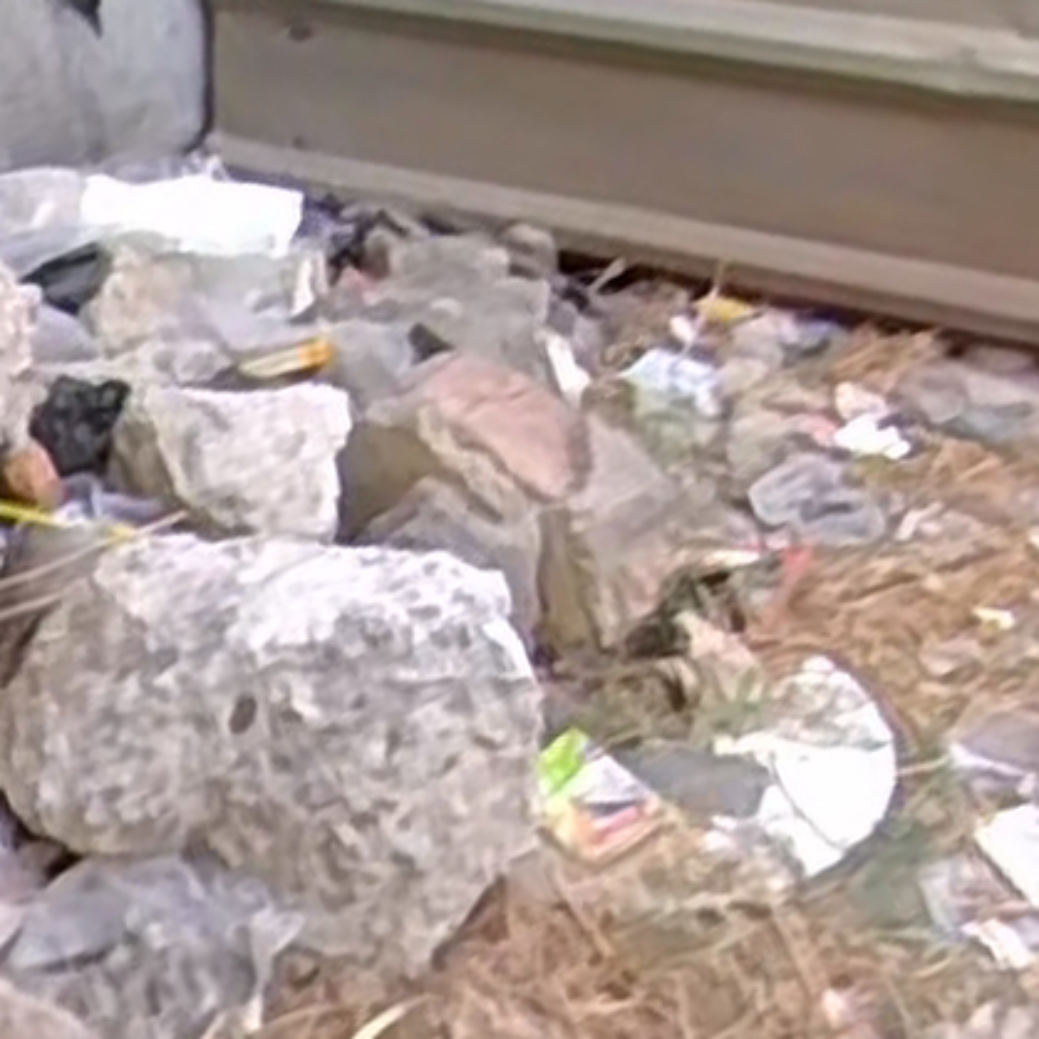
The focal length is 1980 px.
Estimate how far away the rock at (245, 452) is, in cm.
156.2
